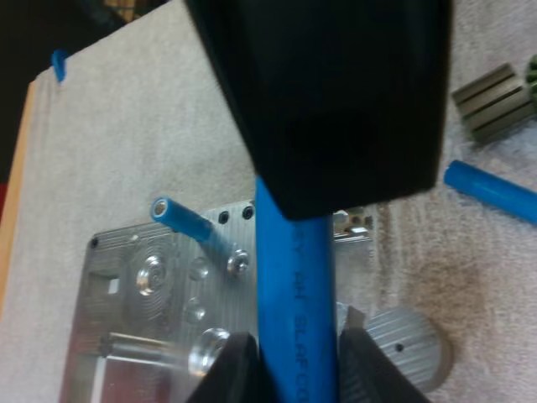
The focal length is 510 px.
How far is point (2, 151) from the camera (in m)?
0.998
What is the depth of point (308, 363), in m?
0.094
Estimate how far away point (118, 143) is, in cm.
57.9
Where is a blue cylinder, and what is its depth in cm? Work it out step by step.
Location: (295, 273)
Opposite edges: (258, 291), (333, 289)
Size in the image = √((333 − 258)² + (291 − 289)²) = 75 px
Physical size ≈ 1.5 cm
Depth = focal length × physical size / size in the image = 510 × 1.5 / 75 = 10.2 cm
